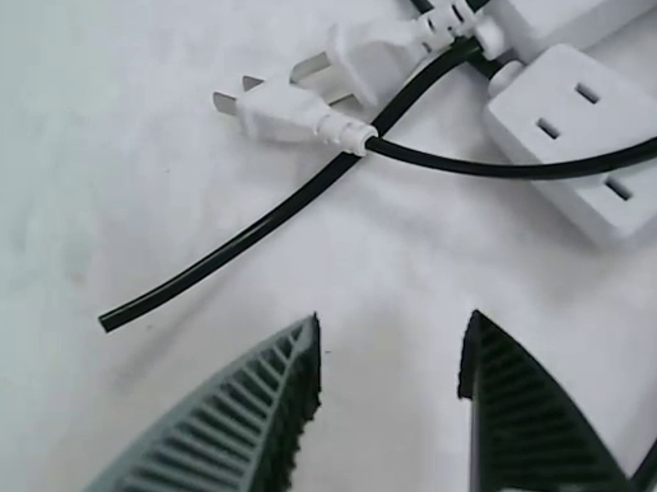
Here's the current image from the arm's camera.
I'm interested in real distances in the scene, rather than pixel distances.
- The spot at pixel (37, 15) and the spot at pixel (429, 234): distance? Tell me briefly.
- About 15.0 cm, straight-line.
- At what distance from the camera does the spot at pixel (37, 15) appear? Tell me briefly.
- It's about 19.2 cm away.
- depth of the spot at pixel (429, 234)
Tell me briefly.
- The camera is 14.5 cm from the spot at pixel (429, 234).
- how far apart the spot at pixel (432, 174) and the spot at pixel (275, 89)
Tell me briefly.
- It's about 4.6 cm.
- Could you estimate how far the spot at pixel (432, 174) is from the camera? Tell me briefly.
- It's roughly 14.7 cm from the lens.
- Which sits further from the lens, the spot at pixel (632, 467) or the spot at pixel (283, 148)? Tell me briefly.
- The spot at pixel (283, 148) is further away.
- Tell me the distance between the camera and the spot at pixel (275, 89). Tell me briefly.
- It's 15.0 cm away.
